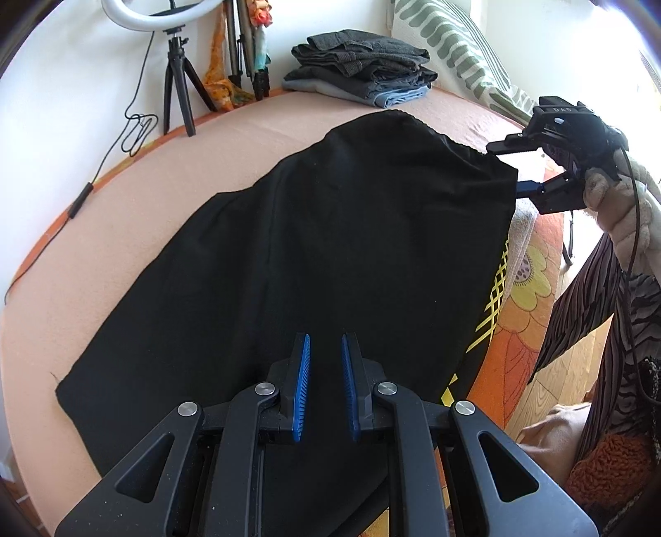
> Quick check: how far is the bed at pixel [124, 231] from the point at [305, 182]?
8.4 inches.
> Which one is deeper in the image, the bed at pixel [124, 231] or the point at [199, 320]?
The bed at pixel [124, 231].
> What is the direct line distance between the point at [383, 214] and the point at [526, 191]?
6.5 inches.
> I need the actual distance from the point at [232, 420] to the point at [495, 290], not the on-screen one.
6.9 inches.
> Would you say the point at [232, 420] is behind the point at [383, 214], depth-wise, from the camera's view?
No.
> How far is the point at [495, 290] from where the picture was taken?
6.0 inches.
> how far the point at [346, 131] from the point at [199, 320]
9.4 inches.
